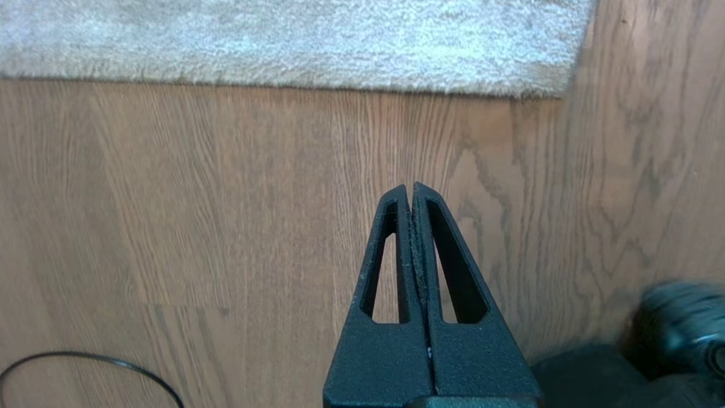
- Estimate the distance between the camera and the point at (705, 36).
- 37.4 centimetres.
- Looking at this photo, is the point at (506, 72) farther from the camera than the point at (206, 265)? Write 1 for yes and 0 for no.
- 0
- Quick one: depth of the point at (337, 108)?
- 42.3 centimetres.
